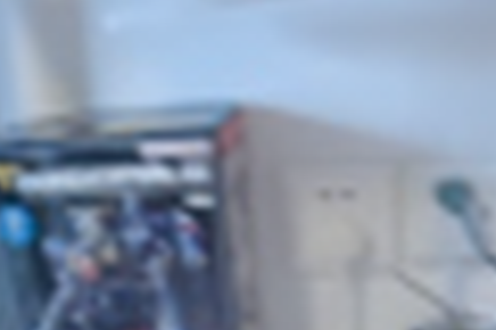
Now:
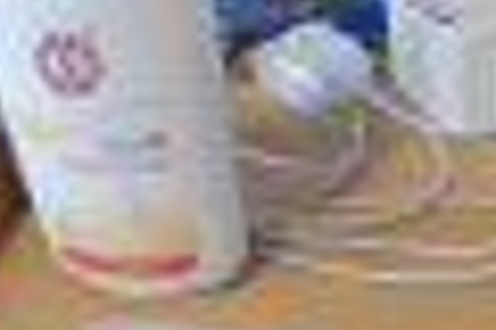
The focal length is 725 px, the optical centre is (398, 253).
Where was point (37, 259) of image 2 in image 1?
out of view
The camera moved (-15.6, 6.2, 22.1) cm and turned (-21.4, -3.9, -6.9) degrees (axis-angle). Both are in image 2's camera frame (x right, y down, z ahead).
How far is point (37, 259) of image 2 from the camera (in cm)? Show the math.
Same point in image 1: out of view, so can't triangulate
Estimated depth ≈ 28.3 cm
